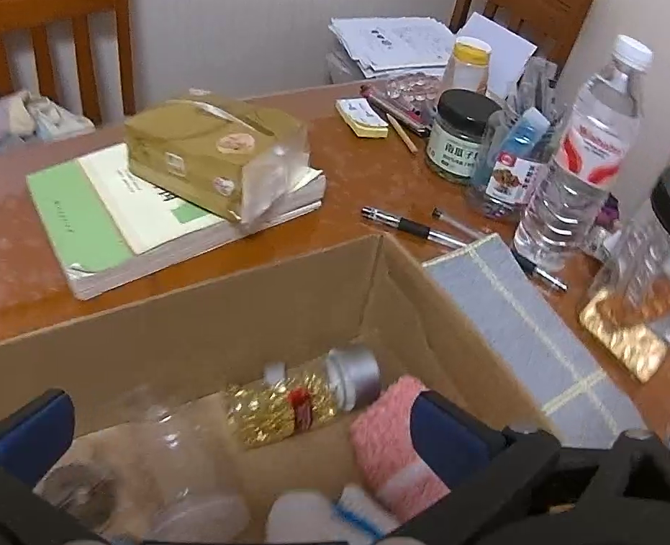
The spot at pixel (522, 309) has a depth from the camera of 44 cm.
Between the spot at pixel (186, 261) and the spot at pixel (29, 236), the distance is 15 cm.
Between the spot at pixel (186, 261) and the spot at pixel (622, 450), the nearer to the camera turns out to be the spot at pixel (622, 450).
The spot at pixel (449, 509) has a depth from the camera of 8 cm.
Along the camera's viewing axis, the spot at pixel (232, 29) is 110 cm out.
